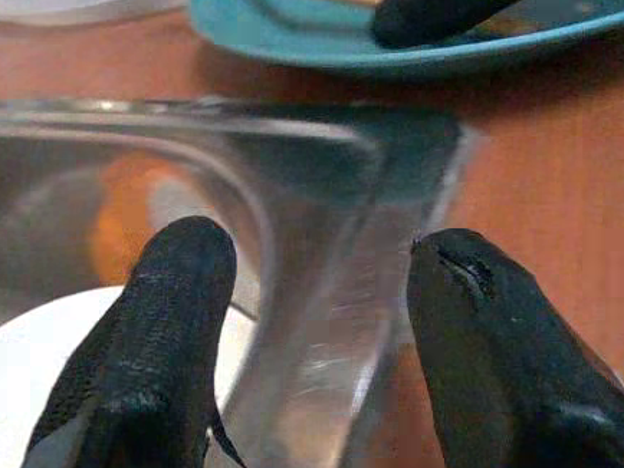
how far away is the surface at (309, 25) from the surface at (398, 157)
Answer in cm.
Approx. 12.2cm.
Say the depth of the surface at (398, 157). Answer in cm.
Approx. 19.5cm.
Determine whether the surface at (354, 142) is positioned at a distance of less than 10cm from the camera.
No.
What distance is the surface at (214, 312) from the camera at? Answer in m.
Approx. 0.079m.
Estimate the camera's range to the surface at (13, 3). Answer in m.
Approx. 0.428m.
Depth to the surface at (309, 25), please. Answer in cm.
Approx. 28.4cm.
